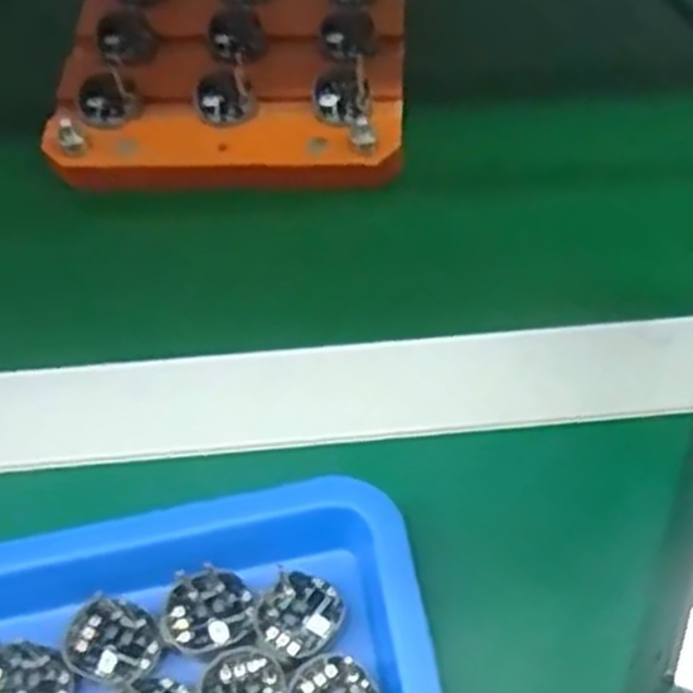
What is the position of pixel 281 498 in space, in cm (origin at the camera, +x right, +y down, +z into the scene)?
(-2.0, 4.8, 30.3)

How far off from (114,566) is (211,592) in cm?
3.1

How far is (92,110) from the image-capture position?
1.412 ft

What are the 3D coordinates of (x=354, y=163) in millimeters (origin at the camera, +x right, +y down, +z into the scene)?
(4, -75, 408)

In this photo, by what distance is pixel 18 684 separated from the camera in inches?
11.53

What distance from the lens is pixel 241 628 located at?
0.297m

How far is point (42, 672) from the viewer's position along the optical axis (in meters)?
0.294

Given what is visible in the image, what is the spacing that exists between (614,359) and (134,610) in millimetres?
187

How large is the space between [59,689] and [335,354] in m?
0.144

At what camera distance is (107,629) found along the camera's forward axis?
0.299m

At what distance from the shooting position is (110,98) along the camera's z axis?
428 millimetres

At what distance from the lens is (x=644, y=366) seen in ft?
1.131

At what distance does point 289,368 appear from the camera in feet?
1.172

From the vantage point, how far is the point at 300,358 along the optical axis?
14.13 inches

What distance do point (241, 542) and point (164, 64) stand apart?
25.7 cm

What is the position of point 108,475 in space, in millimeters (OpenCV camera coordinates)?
(-82, 46, 348)
